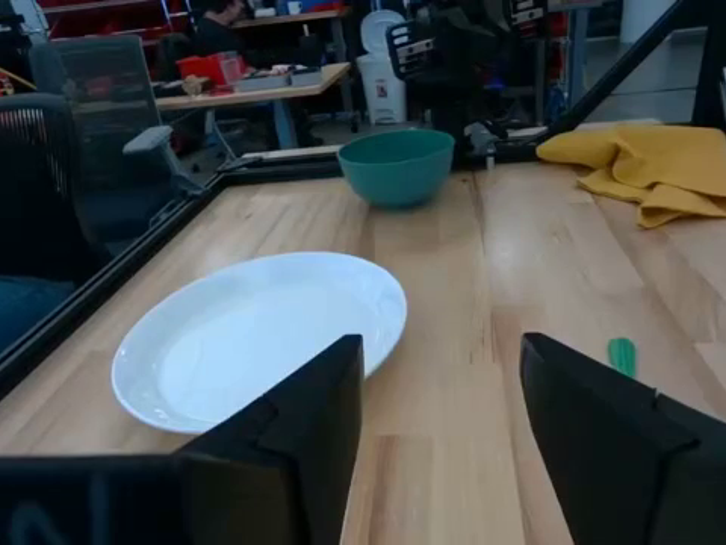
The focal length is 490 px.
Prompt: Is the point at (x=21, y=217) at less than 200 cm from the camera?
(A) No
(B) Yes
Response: B

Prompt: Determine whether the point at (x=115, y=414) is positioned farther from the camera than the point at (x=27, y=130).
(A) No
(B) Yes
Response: A

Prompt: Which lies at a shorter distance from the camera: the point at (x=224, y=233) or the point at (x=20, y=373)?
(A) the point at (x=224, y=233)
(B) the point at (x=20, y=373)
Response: B

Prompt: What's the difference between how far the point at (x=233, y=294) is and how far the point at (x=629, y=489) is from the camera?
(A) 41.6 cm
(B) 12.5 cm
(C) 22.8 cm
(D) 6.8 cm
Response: A

